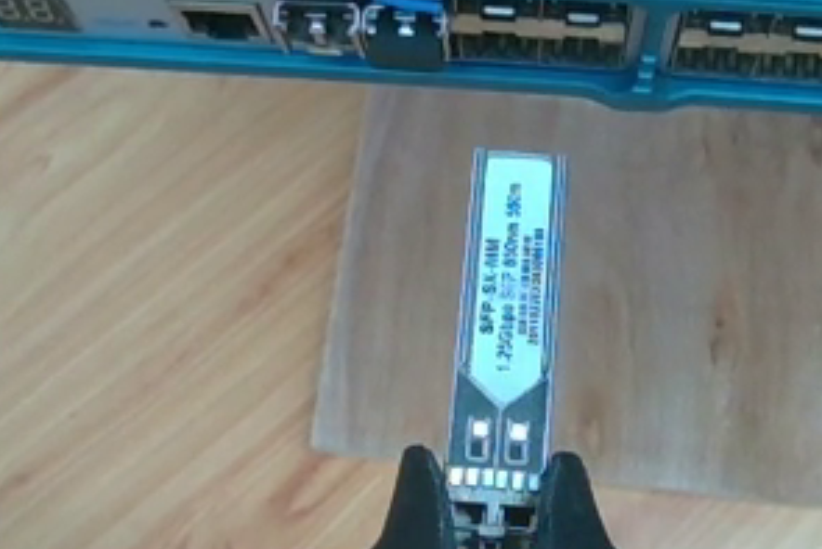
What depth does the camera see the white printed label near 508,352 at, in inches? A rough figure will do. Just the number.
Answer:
6
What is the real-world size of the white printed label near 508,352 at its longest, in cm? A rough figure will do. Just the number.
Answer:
3
